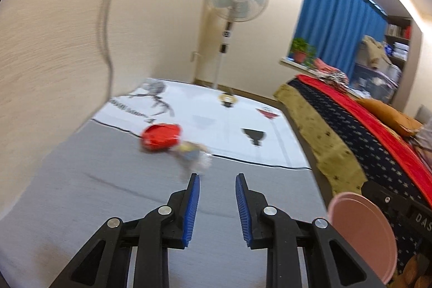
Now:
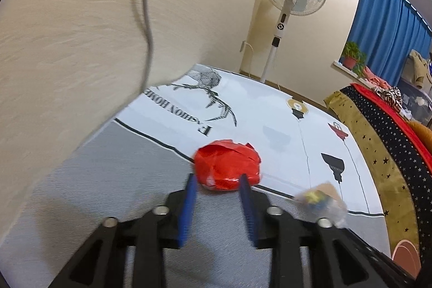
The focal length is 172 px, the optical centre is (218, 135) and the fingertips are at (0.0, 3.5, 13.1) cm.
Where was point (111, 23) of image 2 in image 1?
[80, 51]
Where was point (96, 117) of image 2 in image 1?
[79, 117]
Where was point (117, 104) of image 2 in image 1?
[91, 109]
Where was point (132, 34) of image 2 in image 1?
[97, 59]
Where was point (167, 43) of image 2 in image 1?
[124, 63]
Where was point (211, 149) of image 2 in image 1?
[151, 128]
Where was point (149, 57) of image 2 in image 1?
[110, 75]
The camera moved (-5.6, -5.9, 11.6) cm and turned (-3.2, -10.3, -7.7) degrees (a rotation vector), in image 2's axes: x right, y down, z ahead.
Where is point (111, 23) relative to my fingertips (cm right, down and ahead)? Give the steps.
Match in image 1: (80, 51)
Lens distortion: too large to triangulate
Estimated depth ≈ 13.0 cm
Right of the camera ≈ -11.7 cm
Down from the camera ≈ -12.3 cm
From the fingertips = (right, down, depth) − fingertips = (-11.7, -12.3, 13.0) − (0.0, 3.5, 13.1) = (-11.7, -15.8, -0.1) cm
Between the fingers? no
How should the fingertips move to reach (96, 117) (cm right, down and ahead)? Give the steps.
Match in image 1: (79, 117)
Lens distortion: too large to triangulate
Estimated depth ≈ 17.6 cm
Right of the camera ≈ -15.3 cm
Down from the camera ≈ -2.3 cm
From the fingertips = (right, down, depth) − fingertips = (-15.3, -2.3, 17.6) − (0.0, 3.5, 13.1) = (-15.3, -5.8, 4.5) cm
Between the fingers? no
